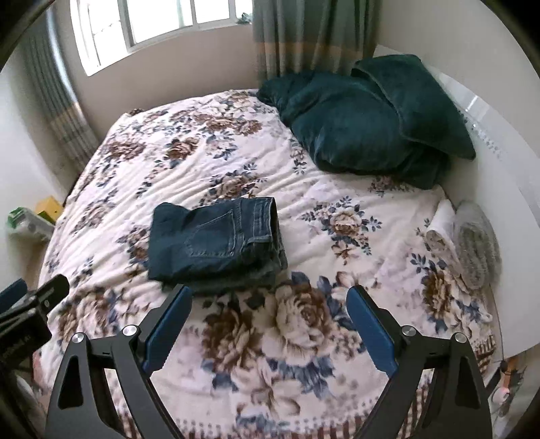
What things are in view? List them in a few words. Floral bedding, dark folded garment, dark green fabric, curtains, window, black gripper fingers
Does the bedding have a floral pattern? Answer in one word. Yes
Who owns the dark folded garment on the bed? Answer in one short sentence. I can't tell from the photo who owns it.
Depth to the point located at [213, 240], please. 16.7 inches
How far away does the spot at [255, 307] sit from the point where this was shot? 17.3 inches
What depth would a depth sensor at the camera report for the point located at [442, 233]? 18.0 inches
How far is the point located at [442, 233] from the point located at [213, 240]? 25.1 inches
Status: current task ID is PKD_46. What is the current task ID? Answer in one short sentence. The current task ID is PKD_46.
